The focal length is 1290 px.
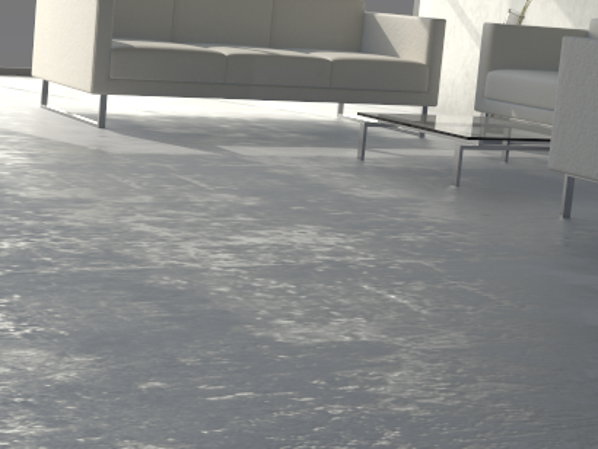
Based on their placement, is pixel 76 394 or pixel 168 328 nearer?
pixel 76 394

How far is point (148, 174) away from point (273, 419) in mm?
2495

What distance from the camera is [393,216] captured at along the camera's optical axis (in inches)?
161

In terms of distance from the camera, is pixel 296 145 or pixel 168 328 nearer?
pixel 168 328

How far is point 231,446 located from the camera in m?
1.92

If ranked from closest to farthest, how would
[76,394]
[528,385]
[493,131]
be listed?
[76,394], [528,385], [493,131]

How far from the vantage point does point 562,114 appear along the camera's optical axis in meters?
4.27

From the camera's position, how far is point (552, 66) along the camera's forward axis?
21.7 feet

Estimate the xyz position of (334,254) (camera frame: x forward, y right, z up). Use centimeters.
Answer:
(340, 9, -8)

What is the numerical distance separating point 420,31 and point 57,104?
188 centimetres

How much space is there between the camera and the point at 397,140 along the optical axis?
6267 millimetres

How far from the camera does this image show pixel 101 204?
3.79 metres

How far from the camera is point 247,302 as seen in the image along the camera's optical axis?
2796 mm

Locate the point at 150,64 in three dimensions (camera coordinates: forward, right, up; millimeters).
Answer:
(5703, -658, 711)

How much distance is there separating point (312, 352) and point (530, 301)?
81 cm

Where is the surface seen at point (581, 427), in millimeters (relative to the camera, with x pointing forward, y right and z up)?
(2197, 455, -329)

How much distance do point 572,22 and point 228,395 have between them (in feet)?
17.7

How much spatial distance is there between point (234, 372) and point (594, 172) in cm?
218

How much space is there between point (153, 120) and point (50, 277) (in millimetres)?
3425

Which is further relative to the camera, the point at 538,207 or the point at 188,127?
the point at 188,127

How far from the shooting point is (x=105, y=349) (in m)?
2.34

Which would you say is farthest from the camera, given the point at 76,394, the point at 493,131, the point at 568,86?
the point at 493,131

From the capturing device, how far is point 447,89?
804cm
